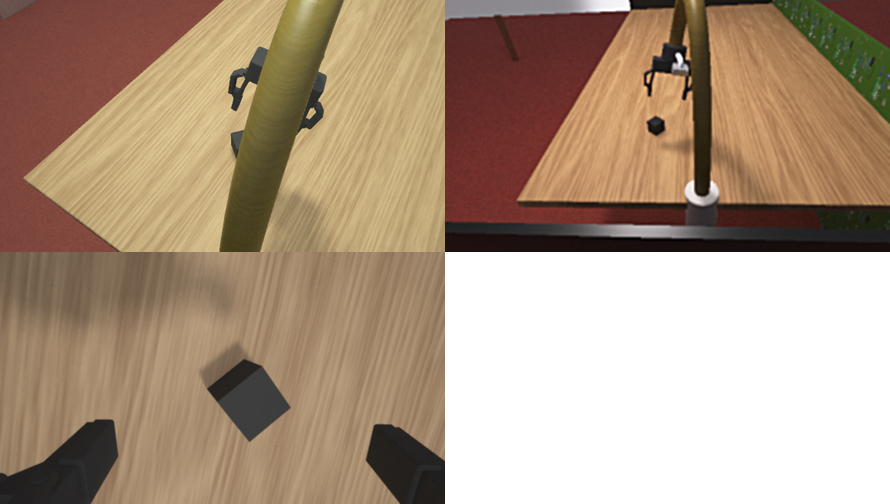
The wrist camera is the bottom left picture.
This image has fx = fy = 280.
[request] What's the range from the camera to point (382, 320) in cm?
[reply] 28.2 centimetres
[request] Would you say point (230, 444) or point (110, 259) is farther from the camera?
[reply] Point (230, 444)
[request] Point (306, 291) is further than the block at (249, 398) by how much in cm?
[reply] 4.2 centimetres
[request] Please determine how far apart point (232, 486) and the block at (249, 398) are. Report lengths in cm.
[reply] 11.2 centimetres
